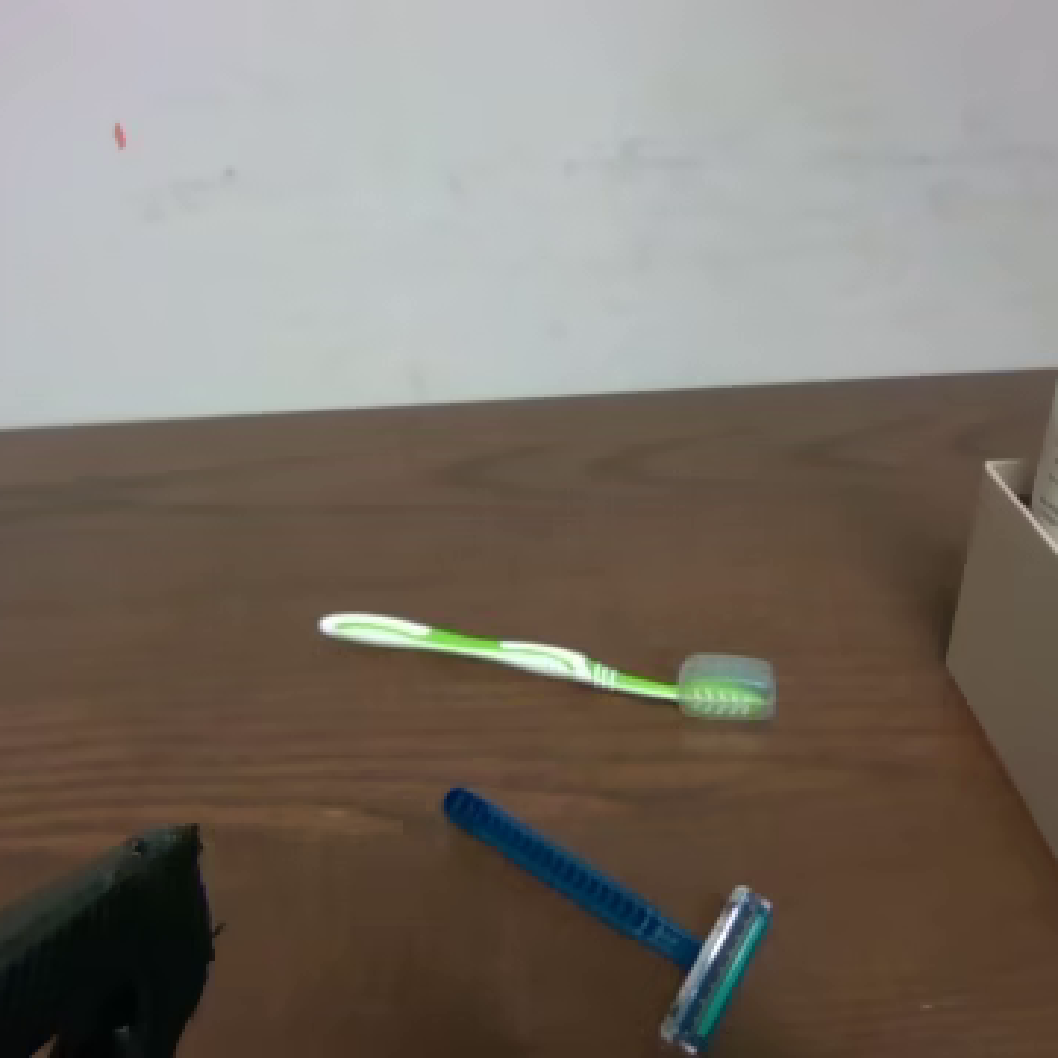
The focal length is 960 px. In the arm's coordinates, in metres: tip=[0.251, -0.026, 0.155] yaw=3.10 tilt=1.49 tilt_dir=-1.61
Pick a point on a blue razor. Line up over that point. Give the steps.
Blue razor: at (712, 959)
Going straight down, the gripper lands: below the image
Offset right in the image ≈ 0.022 m
Offset up in the image ≈ 0.098 m
Image right, in the arm's axes = (cos(yaw), sin(yaw)) = (cos(3.10), sin(3.10)) = (-0.999, 0.042)
Image up, in the arm's axes = (-sin(yaw), cos(yaw)) = (-0.042, -0.999)
Move = offset right * image right + offset up * image up = 0.022 * (-0.999, 0.042) + 0.098 * (-0.042, -0.999) = (-0.026, -0.097) m
Target = tip + move = (0.251, -0.026) + (-0.026, -0.097) = (0.225, -0.123) m
Length of the move = sqrt((-0.026)^2 + (-0.097)^2) = 0.100 m
Lined up before the move (within 0.02 m)? 0.100 >= 0.02, so no
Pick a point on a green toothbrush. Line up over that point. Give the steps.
Green toothbrush: at (727, 686)
Going straight down, the gripper lands: below the image
Offset right in the image ≈ 0.033 m
Offset up in the image ≈ 0.212 m
Image right, in the arm's axes = (cos(yaw), sin(yaw)) = (cos(3.10), sin(3.10)) = (-0.999, 0.042)
Image up, in the arm's axes = (-sin(yaw), cos(yaw)) = (-0.042, -0.999)
Move = offset right * image right + offset up * image up = 0.033 * (-0.999, 0.042) + 0.212 * (-0.042, -0.999) = (-0.042, -0.210) m
Target = tip + move = (0.251, -0.026) + (-0.042, -0.210) = (0.209, -0.236) m
Length of the move = sqrt((-0.042)^2 + (-0.210)^2) = 0.214 m
Lined up before the move (within 0.02 m)? 0.214 >= 0.02, so no
